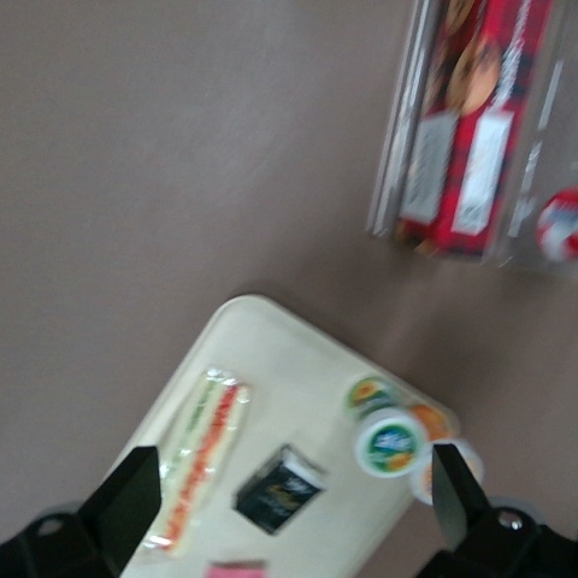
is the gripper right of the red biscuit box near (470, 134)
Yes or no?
no
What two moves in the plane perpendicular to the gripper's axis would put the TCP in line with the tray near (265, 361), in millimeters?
50 millimeters to the left, 47 millimeters down
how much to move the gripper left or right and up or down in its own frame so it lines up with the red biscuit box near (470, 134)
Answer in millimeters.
97 millimeters to the right, 132 millimeters up
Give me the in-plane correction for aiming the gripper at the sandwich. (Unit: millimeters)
113 millimeters to the left, 130 millimeters down
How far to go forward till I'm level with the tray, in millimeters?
about 266 millimeters
